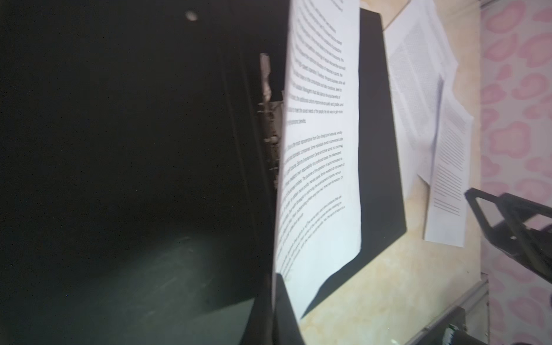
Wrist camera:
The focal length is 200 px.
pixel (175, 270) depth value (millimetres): 140
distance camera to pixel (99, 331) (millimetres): 117
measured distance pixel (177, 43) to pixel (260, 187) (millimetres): 122
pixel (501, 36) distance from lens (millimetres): 561
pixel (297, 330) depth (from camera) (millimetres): 63
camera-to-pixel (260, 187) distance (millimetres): 178
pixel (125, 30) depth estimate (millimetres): 125
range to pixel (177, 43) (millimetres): 142
